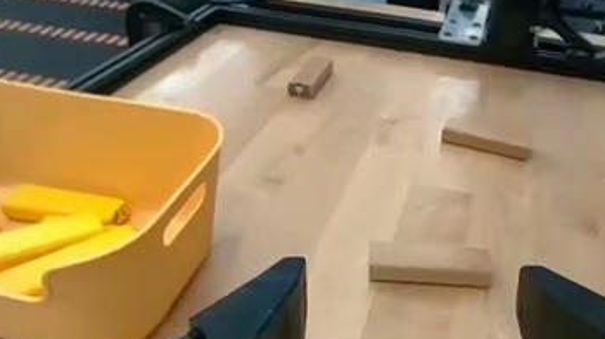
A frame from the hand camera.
remaining end effector advance to the plain tan wood block near [429, 263]? (Unit: cm) Round it. Just the number. 21
